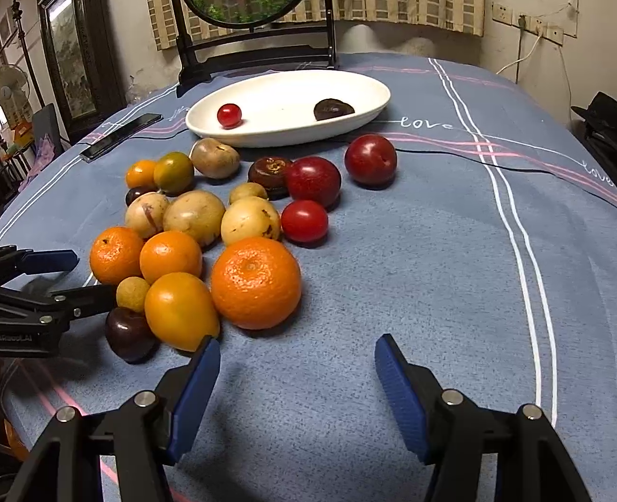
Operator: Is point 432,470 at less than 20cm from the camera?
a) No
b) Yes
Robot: b)
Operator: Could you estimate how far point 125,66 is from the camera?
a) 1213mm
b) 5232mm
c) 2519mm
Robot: a)
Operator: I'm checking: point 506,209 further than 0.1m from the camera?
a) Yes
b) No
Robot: a)
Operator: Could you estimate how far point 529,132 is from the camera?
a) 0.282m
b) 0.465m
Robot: a)
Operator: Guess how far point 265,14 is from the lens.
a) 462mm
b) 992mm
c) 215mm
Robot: a)
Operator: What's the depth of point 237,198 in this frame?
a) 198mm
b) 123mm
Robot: a)
